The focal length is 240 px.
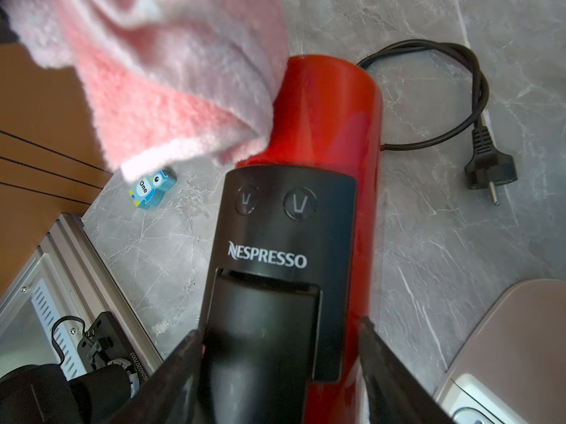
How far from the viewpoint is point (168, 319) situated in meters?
0.333

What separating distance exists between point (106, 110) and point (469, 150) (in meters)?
0.324

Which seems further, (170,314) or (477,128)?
(170,314)

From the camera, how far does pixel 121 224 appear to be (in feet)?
1.301

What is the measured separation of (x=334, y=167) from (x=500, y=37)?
336mm

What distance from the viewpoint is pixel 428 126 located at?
0.280m

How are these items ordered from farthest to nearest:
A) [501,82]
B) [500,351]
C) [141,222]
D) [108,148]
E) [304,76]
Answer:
[141,222] → [501,82] → [500,351] → [304,76] → [108,148]

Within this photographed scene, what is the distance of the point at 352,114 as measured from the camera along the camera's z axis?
111mm

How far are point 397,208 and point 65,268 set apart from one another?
1.775ft

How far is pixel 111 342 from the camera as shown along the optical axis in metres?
0.345

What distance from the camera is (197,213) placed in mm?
354

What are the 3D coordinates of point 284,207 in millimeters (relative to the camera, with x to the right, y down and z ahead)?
(0, -2, 95)

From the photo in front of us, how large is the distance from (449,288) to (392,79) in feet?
0.793

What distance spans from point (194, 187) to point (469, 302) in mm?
364

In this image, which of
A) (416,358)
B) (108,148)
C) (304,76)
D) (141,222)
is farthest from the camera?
(141,222)

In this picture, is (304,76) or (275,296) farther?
(304,76)

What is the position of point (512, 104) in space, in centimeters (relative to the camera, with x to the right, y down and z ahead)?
(25.0, -10.9, 25.8)

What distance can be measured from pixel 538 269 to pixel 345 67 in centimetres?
26.1

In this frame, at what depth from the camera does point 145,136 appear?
0.063 m

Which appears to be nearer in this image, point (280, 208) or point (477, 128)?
point (280, 208)

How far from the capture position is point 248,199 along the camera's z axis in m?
0.100

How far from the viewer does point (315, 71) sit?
0.111m

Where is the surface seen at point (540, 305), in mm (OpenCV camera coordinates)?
(220, 74, 206)
